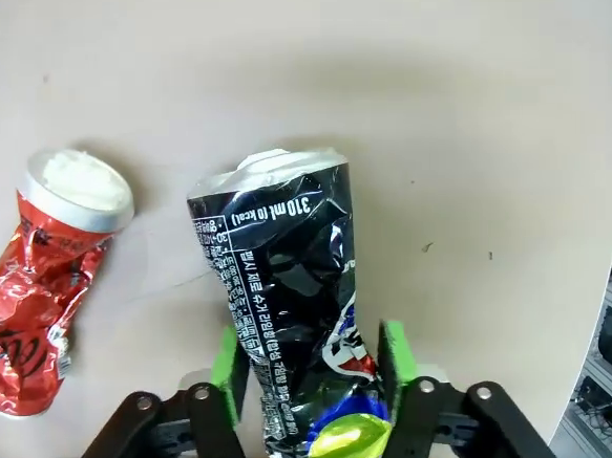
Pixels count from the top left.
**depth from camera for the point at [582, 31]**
0.140 meters

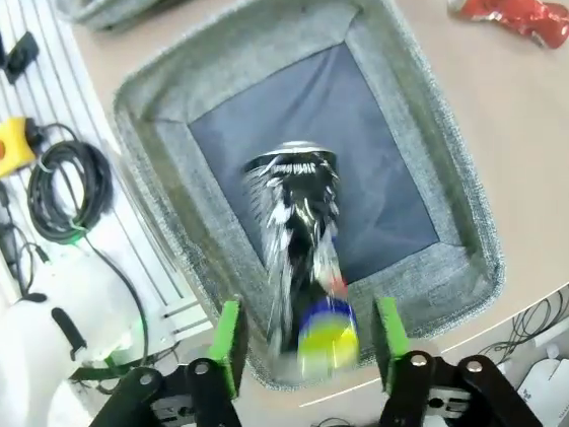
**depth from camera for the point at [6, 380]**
0.263 meters

